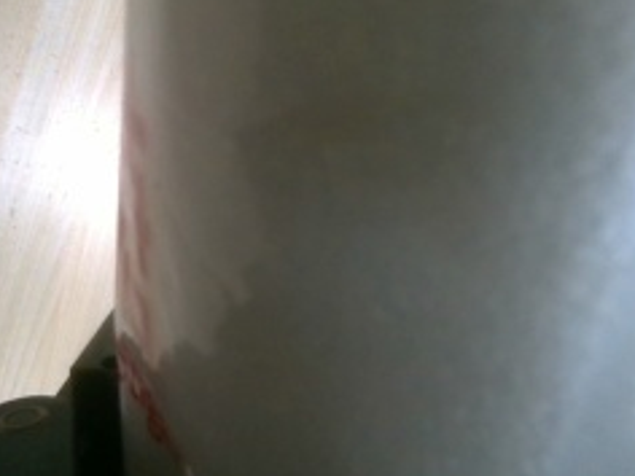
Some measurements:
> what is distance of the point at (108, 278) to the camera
The camera is separated from the point at (108, 278) by 12.5in.
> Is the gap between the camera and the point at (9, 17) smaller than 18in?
Yep
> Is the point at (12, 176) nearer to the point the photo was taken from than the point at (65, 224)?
Yep
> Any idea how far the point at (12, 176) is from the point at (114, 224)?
The real-world distance between the point at (12, 176) and the point at (114, 224) is approximately 3.6in.
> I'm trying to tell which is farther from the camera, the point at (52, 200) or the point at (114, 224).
Between the point at (52, 200) and the point at (114, 224), the greater distance from the camera belongs to the point at (114, 224).
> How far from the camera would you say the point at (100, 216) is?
The depth of the point at (100, 216) is 11.5in.
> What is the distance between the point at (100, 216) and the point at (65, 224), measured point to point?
The segment joining the point at (100, 216) and the point at (65, 224) has a length of 1.2in.
